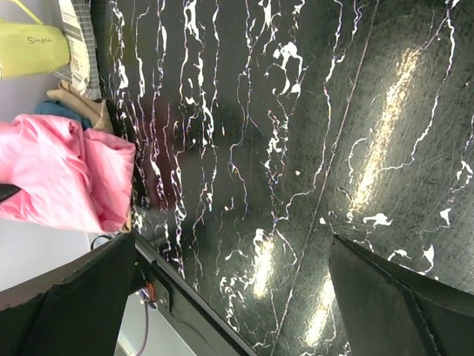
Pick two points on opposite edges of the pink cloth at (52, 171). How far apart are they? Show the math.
Physical size: about 18.4 cm
Endpoints: (46, 225), (59, 117)
Apparent size = sqrt((59 - 46)^2 + (225 - 117)^2) = 109 px
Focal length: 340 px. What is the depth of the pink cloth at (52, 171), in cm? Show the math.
Depth = focal length * physical size / apparent size = 340 * 18.4 / 109 = 57.4 cm
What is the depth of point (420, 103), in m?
0.22
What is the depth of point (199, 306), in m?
0.56
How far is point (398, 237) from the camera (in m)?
0.26
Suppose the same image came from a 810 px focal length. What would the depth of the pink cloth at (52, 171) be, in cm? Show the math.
Depth = focal length * physical size / apparent size = 810 * 18.4 / 109 = 136.7 cm
